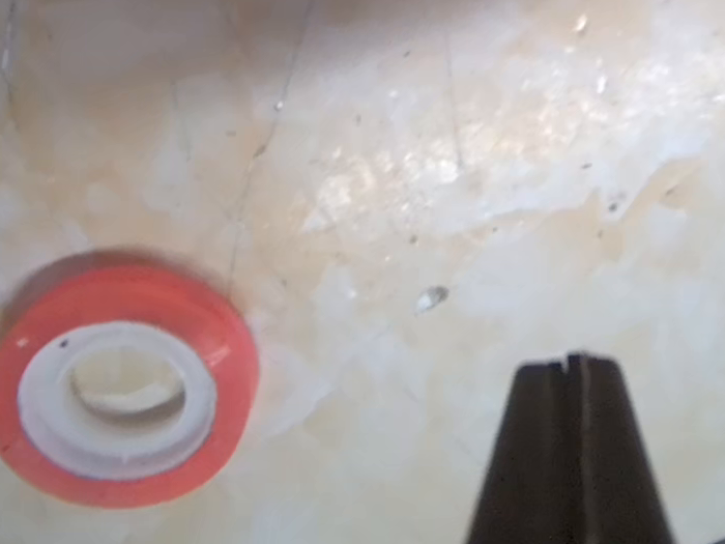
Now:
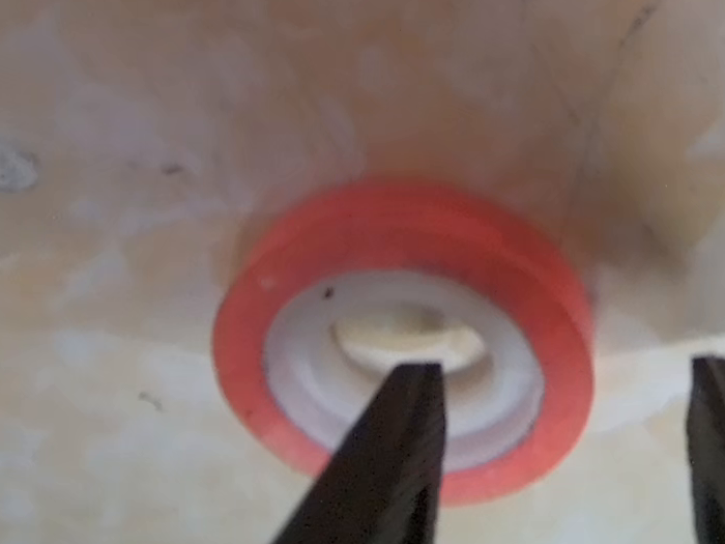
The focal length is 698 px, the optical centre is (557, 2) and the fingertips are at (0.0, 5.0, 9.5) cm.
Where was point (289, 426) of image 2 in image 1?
[38, 455]
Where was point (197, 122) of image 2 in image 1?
out of view
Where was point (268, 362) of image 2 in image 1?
[21, 404]
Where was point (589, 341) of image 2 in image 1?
[252, 362]
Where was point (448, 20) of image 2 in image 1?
[143, 164]
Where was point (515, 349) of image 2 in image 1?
[198, 372]
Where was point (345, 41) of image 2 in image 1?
[77, 182]
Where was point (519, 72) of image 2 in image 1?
[189, 190]
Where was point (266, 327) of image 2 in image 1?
[20, 376]
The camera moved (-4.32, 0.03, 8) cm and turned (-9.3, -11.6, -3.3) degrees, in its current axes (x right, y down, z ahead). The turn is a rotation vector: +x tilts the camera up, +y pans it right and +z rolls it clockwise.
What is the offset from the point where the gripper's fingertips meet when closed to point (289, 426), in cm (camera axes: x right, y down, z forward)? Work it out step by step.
In image 1: (38, 455)
Lens distortion: small
Corrected for the turn = (38, 455) rotated by (9.3, 11.6, 3.3) degrees = (243, 248)
Disparity in y = 248 - 426 = -178 px
Pixels from centre = 248 - 2 = 246 px
Depth = (focal length * move down - pixels from centre * move ahead) / disparity = (698 * 0.03 - 246 * 8) / (-178) = (20.94 - 1968) / (-178) = -1947.06 / (-178) = 10.9 cm
Right of the camera: about -4.2 cm
Down from the camera: about 6.2 cm
Offset = (right, down, depth) - fingertips = (-4.2, 6.2, 10.9) - (0.0, 5.0, 9.5) = (-4.2, 1.2, 1.4) cm
If I closed now, would that point be between the fingertips? maybe
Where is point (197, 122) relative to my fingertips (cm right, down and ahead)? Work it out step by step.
In image 1: out of view, so can't triangulate
Depth: about 9.1 cm
Right of the camera = (x - centre x) * depth / focal length = (197 - 557) * 9.1 / 698 = -4.7 cm
Down from the camera = (y - centre y) * depth / focal length = (122 - 2) * 9.1 / 698 = 1.6 cm
Offset = (right, down, depth) - fingertips = (-4.7, 1.6, 9.1) - (0.0, 5.0, 9.5) = (-4.7, -3.4, -0.4) cm
If I closed now, would that point be between the fingertips? no
